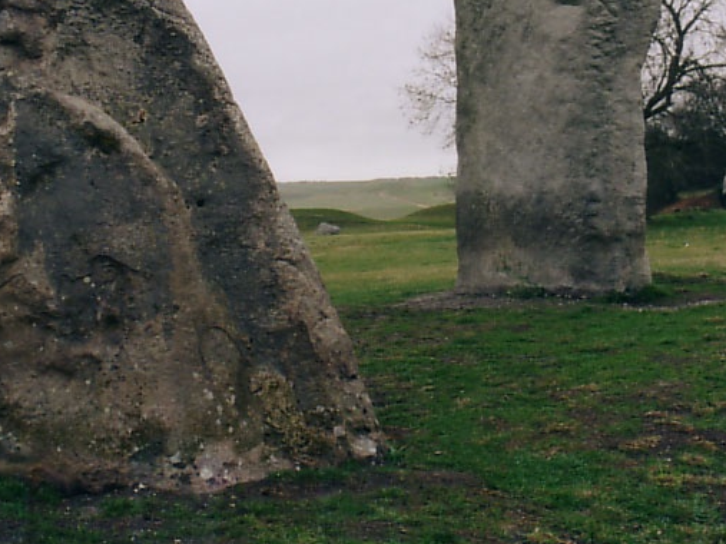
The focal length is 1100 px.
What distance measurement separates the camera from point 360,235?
32.5 metres

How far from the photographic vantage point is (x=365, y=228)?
39.8m

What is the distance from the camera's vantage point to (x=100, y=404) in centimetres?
549

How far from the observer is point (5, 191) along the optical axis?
18.0ft

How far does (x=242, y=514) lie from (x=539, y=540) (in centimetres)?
134

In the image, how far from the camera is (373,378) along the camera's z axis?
28.0ft

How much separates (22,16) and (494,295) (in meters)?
8.46

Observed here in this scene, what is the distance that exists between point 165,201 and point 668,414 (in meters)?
3.51

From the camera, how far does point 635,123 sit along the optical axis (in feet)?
39.7

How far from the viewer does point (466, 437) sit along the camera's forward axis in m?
6.67

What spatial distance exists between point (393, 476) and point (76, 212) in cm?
211

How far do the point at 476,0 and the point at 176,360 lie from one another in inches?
344

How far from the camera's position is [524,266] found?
12.9 m

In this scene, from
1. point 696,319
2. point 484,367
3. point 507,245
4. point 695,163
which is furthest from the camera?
point 695,163

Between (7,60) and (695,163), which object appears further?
(695,163)

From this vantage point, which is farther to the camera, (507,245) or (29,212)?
(507,245)

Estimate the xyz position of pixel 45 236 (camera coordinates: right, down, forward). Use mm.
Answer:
(-1598, -178, 5542)

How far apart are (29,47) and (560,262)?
804 centimetres

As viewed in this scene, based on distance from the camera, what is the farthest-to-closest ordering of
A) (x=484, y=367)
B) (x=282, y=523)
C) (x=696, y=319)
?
(x=696, y=319)
(x=484, y=367)
(x=282, y=523)

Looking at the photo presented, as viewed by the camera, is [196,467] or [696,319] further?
[696,319]

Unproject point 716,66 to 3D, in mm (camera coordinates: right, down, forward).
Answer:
(9762, -5667, 29989)

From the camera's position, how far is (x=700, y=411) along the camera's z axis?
7.11 m

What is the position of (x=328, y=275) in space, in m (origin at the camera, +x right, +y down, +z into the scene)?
(-0.60, 0.06, 19.15)
